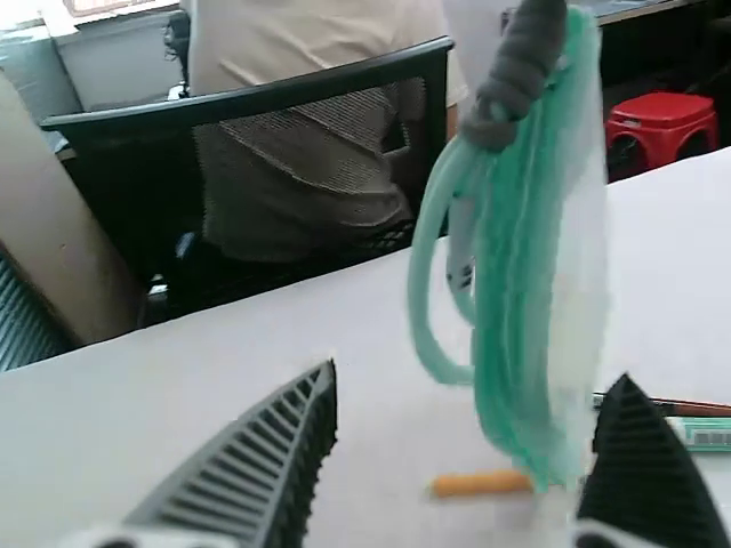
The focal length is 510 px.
depth of the orange stick at column 480, row 485 (cm): 29.7
depth of the spot at column 173, row 359 (cm): 47.3
depth of the spot at column 489, row 464 (cm): 31.3
depth of the spot at column 683, row 77 (cm): 213.0
depth of the spot at column 227, row 445 (cm): 9.5
depth of the spot at column 682, row 122 (cm): 163.3
the spot at column 475, row 500 depth from viewpoint (cm): 29.2
